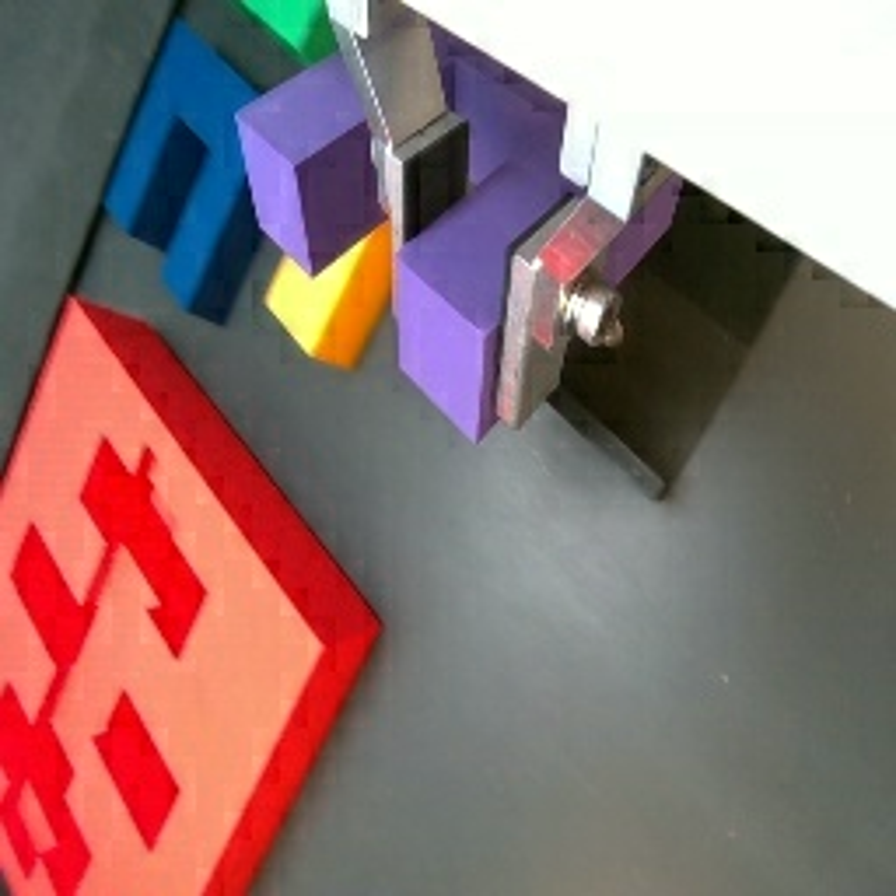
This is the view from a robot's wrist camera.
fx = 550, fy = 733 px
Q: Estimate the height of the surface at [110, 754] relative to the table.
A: About 2.1 in.
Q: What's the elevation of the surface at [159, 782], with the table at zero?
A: About 1.4 in.
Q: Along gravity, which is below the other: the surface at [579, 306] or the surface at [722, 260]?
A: The surface at [722, 260].
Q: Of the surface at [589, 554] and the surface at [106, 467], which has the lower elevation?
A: The surface at [589, 554].
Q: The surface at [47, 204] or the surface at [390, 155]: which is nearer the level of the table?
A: The surface at [47, 204].
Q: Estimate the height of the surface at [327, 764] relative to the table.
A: About 0.0 in.
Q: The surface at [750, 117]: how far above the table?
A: About 7.2 in.
